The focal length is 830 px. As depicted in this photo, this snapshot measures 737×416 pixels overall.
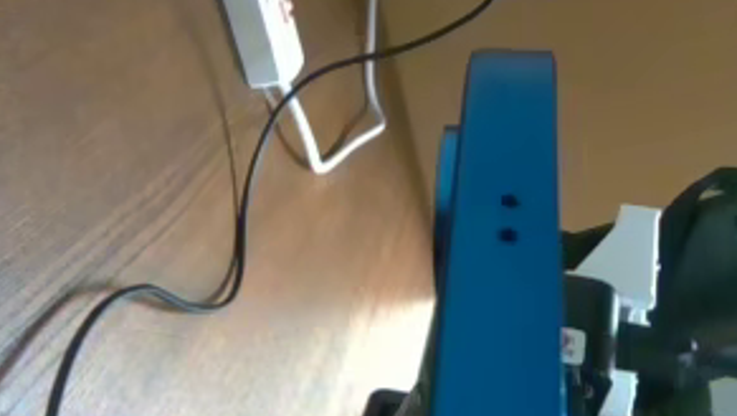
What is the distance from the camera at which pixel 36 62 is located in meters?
0.38

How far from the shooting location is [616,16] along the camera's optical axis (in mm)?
862

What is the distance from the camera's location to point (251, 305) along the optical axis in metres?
0.55

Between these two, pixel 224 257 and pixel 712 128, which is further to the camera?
pixel 712 128

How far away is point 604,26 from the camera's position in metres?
0.87

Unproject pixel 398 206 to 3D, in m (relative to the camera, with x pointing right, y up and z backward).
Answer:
(0.036, 0.002, -0.903)

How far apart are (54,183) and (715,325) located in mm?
281

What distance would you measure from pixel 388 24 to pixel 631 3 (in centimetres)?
27.7

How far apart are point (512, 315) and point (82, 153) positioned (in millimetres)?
353

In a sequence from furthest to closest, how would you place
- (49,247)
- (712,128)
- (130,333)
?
(712,128)
(130,333)
(49,247)

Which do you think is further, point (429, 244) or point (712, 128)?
point (429, 244)

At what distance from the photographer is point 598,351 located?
186 millimetres

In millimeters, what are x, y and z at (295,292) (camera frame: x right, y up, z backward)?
(-49, -59, -613)

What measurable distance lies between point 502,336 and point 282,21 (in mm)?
530

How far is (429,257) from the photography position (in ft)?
3.27

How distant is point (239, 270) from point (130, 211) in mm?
112

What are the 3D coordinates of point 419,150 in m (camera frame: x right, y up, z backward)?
(0.065, 0.070, -1.014)

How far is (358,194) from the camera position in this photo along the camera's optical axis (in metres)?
0.78

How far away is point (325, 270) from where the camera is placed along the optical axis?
26.69 inches

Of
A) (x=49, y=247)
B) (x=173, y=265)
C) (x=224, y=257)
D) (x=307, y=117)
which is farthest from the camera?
(x=307, y=117)

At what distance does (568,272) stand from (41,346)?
25.3 cm

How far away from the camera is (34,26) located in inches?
15.05

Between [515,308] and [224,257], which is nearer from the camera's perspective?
[515,308]
